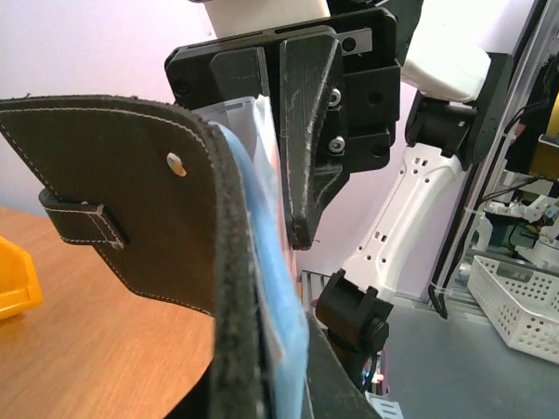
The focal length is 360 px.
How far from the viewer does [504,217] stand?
47.78 inches

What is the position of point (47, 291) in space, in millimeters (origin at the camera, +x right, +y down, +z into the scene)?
(-345, 122, 532)

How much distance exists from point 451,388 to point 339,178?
21.01 inches

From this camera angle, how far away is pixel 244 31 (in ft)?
0.503

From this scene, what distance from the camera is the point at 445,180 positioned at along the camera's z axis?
16.97 inches

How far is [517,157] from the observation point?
68.2 cm

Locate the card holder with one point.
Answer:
(137, 198)

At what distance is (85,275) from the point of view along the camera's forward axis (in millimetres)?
593

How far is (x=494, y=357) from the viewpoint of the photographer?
2.146ft

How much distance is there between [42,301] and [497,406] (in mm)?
651

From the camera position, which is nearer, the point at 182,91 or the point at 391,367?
the point at 182,91

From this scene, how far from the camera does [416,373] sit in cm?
56.0

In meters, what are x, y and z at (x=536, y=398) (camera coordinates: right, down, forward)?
(0.398, 0.292, 0.572)

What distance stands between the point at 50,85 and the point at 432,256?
0.858 metres

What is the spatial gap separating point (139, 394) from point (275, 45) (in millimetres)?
412

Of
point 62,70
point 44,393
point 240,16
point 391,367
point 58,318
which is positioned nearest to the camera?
point 240,16

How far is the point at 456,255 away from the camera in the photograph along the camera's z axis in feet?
2.453

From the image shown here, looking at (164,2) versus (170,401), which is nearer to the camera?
(170,401)
